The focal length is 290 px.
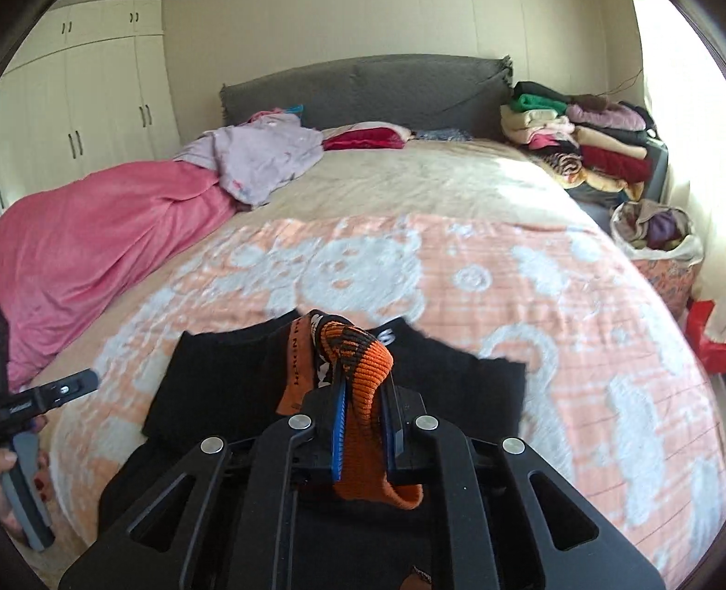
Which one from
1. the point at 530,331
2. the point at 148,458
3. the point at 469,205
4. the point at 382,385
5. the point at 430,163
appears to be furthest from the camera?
the point at 430,163

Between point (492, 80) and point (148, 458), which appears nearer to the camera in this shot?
point (148, 458)

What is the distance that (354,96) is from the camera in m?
1.574

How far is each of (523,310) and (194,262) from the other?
0.621m

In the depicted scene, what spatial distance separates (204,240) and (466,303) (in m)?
0.633

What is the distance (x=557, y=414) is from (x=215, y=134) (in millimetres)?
1069

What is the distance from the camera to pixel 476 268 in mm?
427

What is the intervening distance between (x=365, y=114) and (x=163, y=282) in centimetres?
169.3

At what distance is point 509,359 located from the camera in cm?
28.3

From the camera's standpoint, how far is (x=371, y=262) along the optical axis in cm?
45.7

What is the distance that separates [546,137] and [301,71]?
65.49 inches

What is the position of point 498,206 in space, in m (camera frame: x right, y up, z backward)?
(0.338, 0.219, -0.627)

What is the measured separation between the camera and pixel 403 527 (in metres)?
0.158

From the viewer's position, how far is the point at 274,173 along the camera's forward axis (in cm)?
86.3

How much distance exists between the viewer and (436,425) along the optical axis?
7.1 cm

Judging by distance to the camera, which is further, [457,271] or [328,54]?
[328,54]

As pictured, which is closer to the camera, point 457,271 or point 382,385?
point 382,385

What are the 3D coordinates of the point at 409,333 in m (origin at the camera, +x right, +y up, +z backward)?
(0.052, -0.042, -0.308)

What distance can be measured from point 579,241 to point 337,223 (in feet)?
1.744

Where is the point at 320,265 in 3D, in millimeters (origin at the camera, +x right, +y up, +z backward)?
(-71, 50, -469)

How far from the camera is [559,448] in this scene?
18.7 centimetres

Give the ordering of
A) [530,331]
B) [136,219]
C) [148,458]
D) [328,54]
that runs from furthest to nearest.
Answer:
1. [328,54]
2. [136,219]
3. [530,331]
4. [148,458]

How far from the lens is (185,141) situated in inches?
80.18
